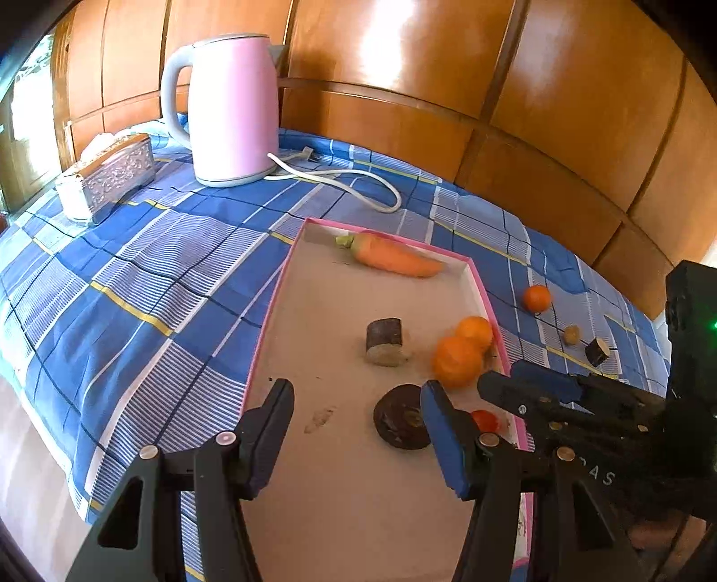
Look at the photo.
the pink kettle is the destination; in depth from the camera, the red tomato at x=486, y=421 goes farther
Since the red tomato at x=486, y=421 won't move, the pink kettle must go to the right in the image to meet it.
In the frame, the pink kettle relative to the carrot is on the left.
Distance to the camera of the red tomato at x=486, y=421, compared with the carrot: closer.
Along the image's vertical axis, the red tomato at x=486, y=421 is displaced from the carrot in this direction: down.
